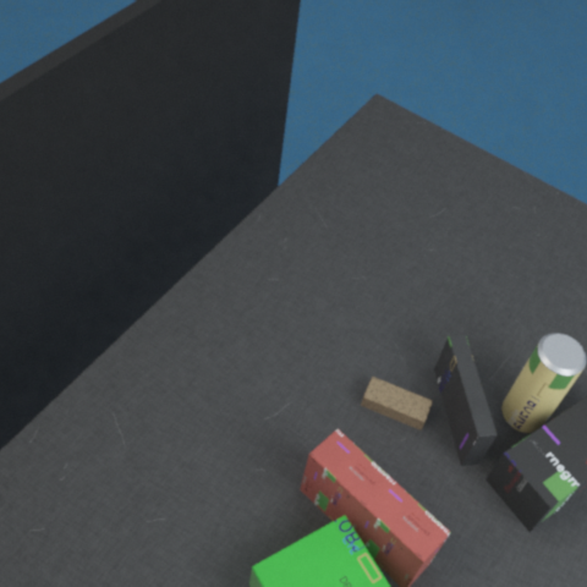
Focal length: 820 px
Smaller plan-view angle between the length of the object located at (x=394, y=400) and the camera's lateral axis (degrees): 23 deg
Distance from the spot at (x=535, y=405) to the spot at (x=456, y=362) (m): 0.10 meters
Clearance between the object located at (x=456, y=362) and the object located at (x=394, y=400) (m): 0.02 meters
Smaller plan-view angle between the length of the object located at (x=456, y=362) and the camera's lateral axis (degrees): 82 deg
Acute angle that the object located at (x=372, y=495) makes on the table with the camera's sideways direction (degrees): 45 deg
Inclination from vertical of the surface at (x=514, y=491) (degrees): 0 deg
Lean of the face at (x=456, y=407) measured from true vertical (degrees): 0 deg
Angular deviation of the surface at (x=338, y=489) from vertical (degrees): 1 deg
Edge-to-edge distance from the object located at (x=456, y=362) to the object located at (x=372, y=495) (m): 0.11 meters
